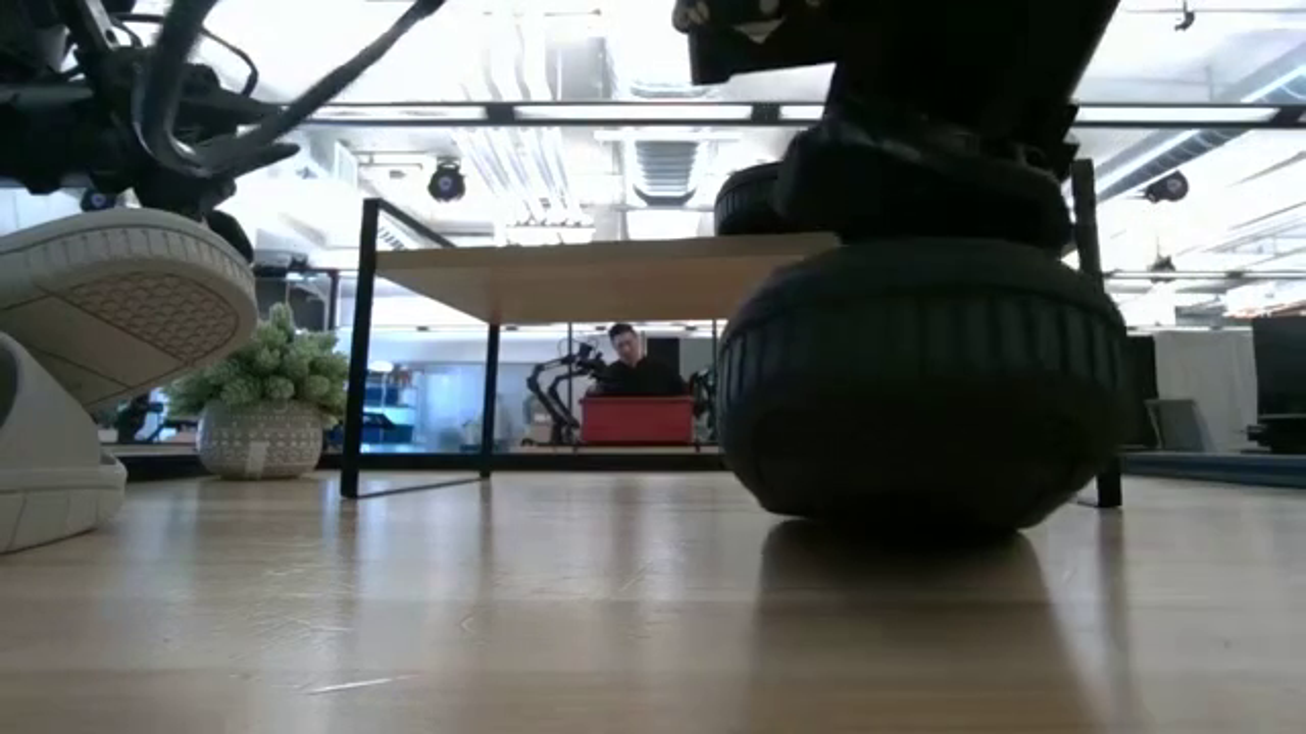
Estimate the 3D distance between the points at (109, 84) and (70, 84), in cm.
5.1
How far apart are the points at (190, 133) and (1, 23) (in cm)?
9.8
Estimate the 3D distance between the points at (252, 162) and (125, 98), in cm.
6.0
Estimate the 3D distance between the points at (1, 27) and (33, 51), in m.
0.016
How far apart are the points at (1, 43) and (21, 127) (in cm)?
6.7
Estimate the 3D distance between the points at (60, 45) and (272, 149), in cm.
16.6
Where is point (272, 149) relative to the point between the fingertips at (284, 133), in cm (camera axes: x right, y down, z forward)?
-0.7, 0.9, 0.0
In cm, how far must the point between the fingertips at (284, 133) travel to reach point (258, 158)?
2.0
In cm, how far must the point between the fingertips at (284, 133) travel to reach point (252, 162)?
2.4
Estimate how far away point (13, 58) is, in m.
0.385
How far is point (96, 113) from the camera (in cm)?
36.3
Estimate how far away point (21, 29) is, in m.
0.380
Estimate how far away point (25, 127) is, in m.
0.355
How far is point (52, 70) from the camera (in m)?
0.403
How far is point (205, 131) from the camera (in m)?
0.432
